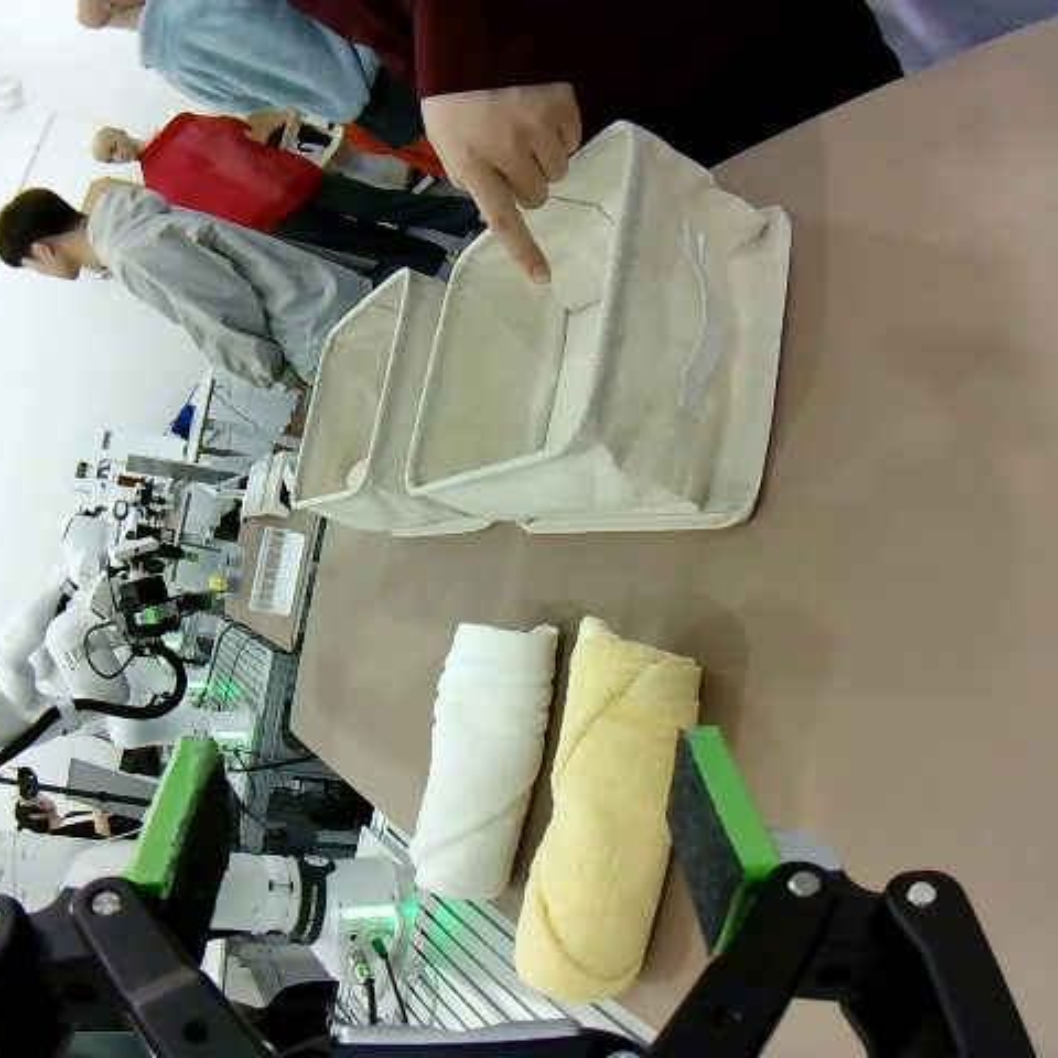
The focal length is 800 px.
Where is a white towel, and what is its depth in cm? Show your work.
Pixel: (486, 750)
Endpoints: (431, 751), (539, 769)
Apparent size = √((539 − 431)² + (769 − 751)²) = 109 px
Physical size ≈ 8.2 cm
Distance = focal length × physical size ÷ apparent size = 800 × 8.2 ÷ 109 = 60.2 cm
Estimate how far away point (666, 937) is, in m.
0.436
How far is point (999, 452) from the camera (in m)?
0.314
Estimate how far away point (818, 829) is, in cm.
36.3
